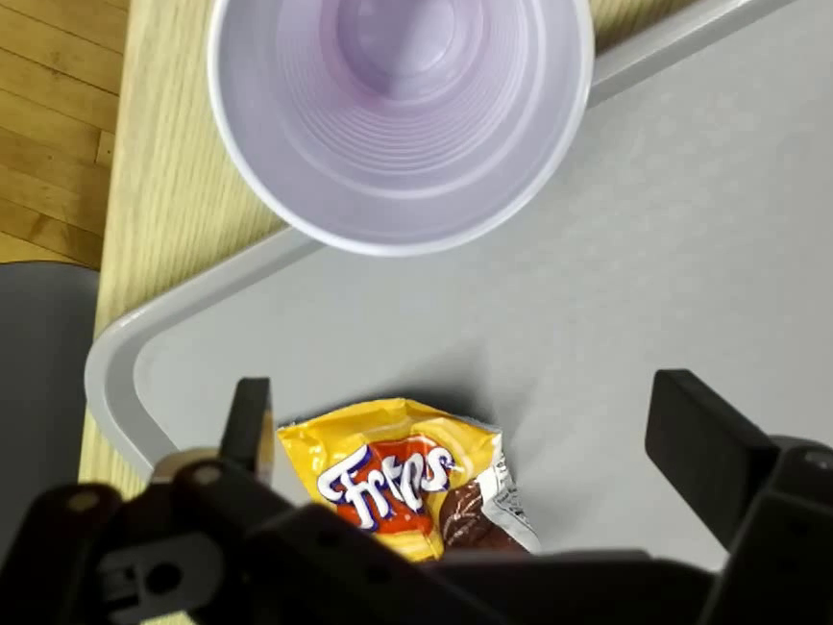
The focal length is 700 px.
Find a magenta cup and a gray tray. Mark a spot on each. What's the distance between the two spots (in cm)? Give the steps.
Magenta cup: pixel (397, 88), depth ≈ 28.1 cm
Gray tray: pixel (718, 250), depth ≈ 29.7 cm
Gap in the image plane ≈ 15.1 cm
Depth gap = 29.7 - 28.1 = 1.6 cm
Distance = √(gap in the image plane² + depth gap²) = √(15.1² + 1.6²) = 15.2 cm
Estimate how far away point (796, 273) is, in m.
0.297
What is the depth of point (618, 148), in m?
0.282
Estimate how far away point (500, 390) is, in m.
0.343
